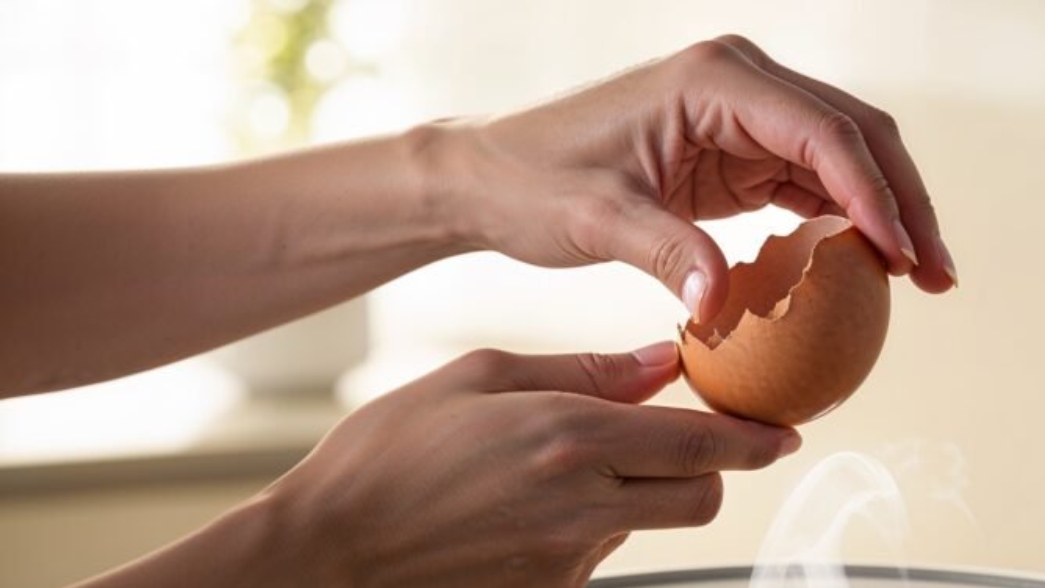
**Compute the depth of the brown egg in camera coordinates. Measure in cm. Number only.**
74.9

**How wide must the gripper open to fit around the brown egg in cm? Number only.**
5.1

